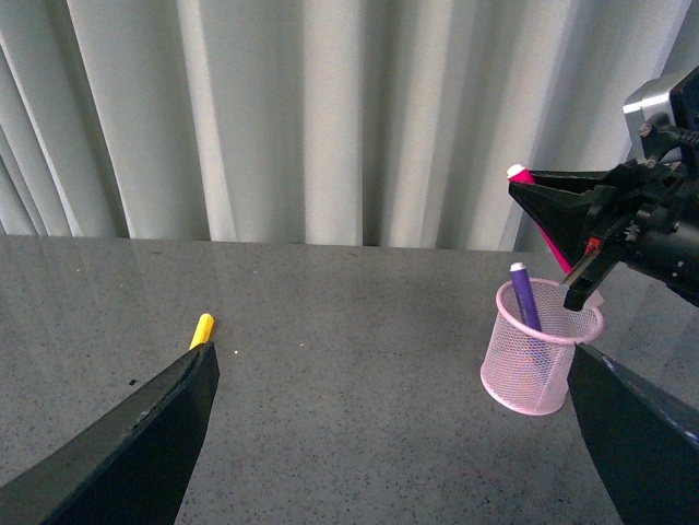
Looking at the image, is the purple pen situated on the gripper's left or right?
(a) left
(b) right
-> b
Along the gripper's forward direction, how far do the fingertips have left to the purple pen?
(a) 439 millimeters
(b) 151 millimeters
(c) 88 millimeters
(d) 258 millimeters
-> d
Is the yellow marker beyond where the jaws end up after a 200 millimeters advance along their pointing direction?
(a) Yes
(b) No
-> a
